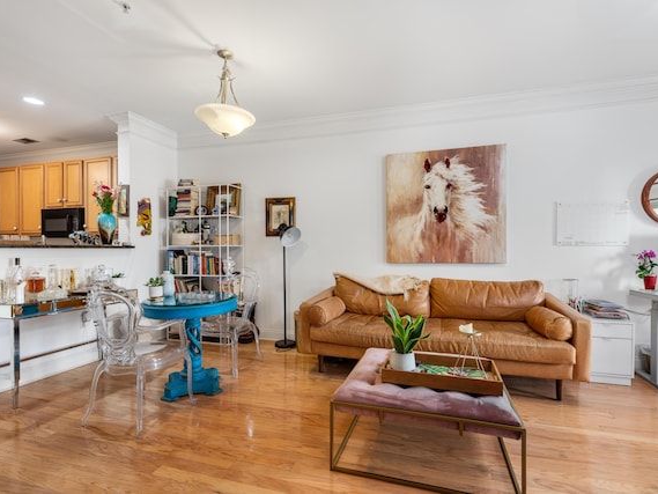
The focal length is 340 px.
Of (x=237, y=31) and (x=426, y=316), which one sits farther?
(x=426, y=316)

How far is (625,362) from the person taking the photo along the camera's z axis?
288 centimetres

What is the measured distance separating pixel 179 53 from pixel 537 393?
397 centimetres

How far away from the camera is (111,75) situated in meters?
3.09

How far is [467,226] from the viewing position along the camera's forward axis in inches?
145

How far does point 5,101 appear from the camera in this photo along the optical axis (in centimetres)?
359

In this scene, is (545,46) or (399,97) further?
(399,97)

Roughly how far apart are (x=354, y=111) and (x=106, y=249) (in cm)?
320

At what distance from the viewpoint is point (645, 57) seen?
112 inches

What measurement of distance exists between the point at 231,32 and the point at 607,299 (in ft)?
13.5

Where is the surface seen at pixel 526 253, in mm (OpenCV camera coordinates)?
(2071, 72, 3574)

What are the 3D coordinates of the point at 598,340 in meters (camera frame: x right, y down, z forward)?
(2.32, 0.81, 2.94)

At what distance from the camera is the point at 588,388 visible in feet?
9.38

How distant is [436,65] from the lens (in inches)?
117

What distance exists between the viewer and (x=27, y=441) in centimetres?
214

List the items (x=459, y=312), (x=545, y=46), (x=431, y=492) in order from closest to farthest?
(x=431, y=492)
(x=545, y=46)
(x=459, y=312)

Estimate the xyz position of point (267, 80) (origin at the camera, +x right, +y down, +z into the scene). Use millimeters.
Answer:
(-572, -1555, 3192)

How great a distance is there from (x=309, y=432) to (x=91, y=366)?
270 cm

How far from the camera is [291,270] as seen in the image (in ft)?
14.2

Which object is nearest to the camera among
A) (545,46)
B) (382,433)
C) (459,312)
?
(382,433)

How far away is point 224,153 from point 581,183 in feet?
13.6

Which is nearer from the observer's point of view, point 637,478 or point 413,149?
point 637,478

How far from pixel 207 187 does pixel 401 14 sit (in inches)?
125
